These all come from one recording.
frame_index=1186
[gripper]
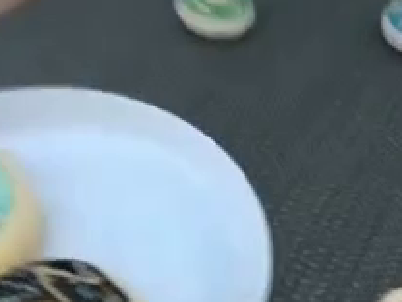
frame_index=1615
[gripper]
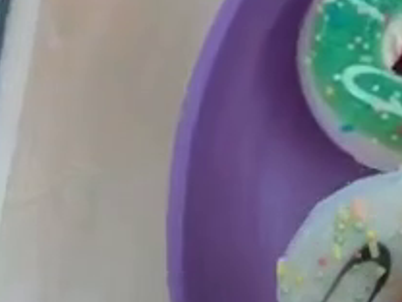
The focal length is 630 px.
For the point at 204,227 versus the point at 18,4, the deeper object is the point at 18,4.
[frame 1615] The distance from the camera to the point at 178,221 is 11.7 cm.
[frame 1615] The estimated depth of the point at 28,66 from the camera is 14.4 cm.
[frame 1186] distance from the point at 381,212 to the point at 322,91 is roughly 9.4 cm
